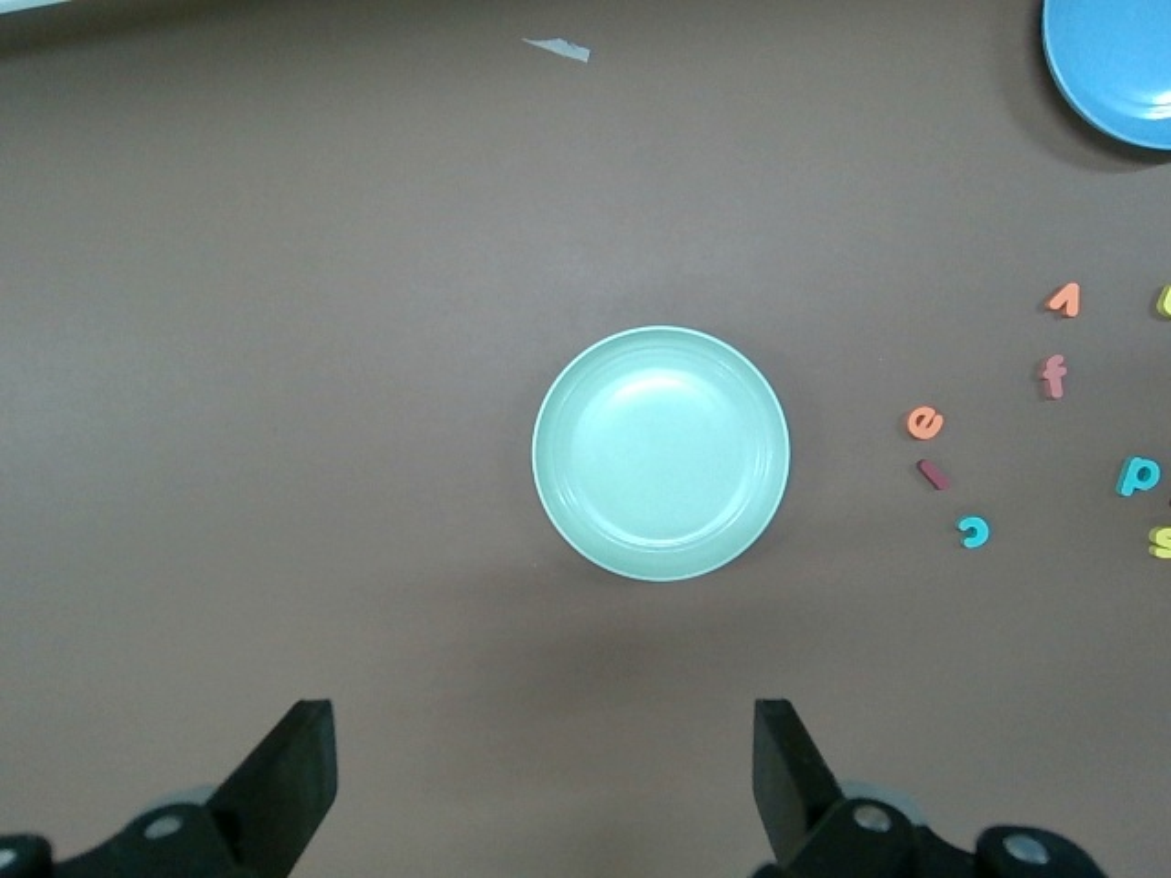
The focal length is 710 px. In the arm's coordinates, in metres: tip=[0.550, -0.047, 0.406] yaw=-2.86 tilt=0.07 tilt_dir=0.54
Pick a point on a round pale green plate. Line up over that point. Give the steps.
Round pale green plate: at (661, 438)
Spot straight below the gripper: (611, 472)
Gap right in the image ≈ 0.040 m
Gap up in the image ≈ 0.027 m
Image right, in the arm's axes = (cos(yaw), sin(yaw)) = (cos(-2.86), sin(-2.86)) = (-0.961, -0.278)
Image up, in the arm's axes = (-sin(yaw), cos(yaw)) = (0.278, -0.961)
Move = gap right · image right + gap up · image up = 0.040 · (-0.961, -0.278) + 0.027 · (0.278, -0.961) = (-0.031, -0.037) m
Goal = tip + move = (0.550, -0.047) + (-0.031, -0.037) = (0.519, -0.084) m
Length of the move = √((-0.031)² + (-0.037)²) = 0.048 m
Lined up before the move (within 0.02 m)? 0.048 ≥ 0.02, so no
